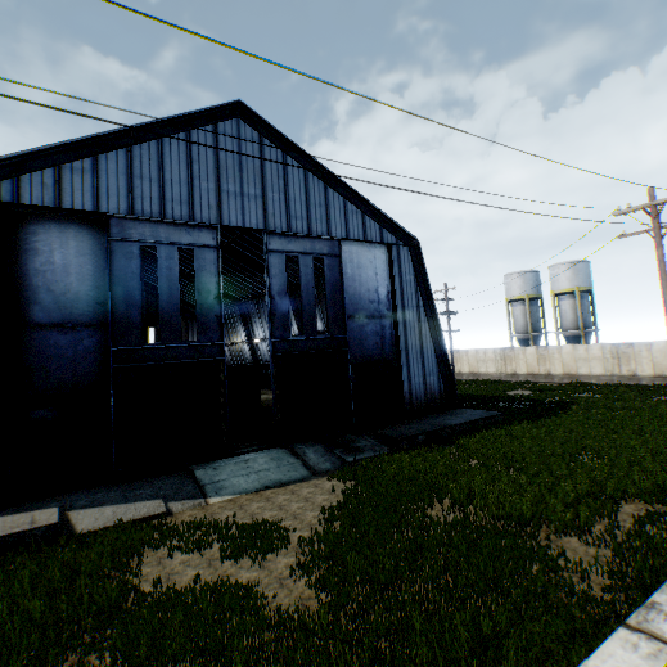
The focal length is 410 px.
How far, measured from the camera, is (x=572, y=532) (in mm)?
11009

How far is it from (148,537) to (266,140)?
1818 cm

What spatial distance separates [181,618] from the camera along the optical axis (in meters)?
8.31

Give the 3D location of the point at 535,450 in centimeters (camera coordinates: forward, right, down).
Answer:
(1735, 831, 476)

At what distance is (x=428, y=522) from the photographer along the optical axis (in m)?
12.2

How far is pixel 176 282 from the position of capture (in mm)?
17714

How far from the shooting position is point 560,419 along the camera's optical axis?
75.1 ft

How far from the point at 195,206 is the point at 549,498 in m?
17.6

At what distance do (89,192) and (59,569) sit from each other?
13282 mm

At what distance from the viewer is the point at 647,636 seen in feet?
6.42

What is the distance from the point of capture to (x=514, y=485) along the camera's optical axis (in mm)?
13660

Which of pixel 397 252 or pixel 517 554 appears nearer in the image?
pixel 517 554

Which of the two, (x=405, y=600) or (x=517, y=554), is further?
(x=517, y=554)

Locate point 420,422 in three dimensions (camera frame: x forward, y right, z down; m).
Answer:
(23.38, 4.87, 4.88)

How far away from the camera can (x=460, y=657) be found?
22.7 ft

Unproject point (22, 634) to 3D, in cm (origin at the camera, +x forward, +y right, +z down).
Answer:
(812, -595, 572)

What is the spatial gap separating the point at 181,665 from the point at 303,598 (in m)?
2.57

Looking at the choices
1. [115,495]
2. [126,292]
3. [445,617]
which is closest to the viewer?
[445,617]

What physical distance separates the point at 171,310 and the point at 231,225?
5.05 metres

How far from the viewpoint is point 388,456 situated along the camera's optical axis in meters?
18.2

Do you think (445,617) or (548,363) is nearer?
(445,617)

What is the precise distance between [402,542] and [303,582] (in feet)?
8.41

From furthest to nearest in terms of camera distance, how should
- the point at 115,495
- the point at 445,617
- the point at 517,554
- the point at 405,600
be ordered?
the point at 115,495 → the point at 517,554 → the point at 405,600 → the point at 445,617
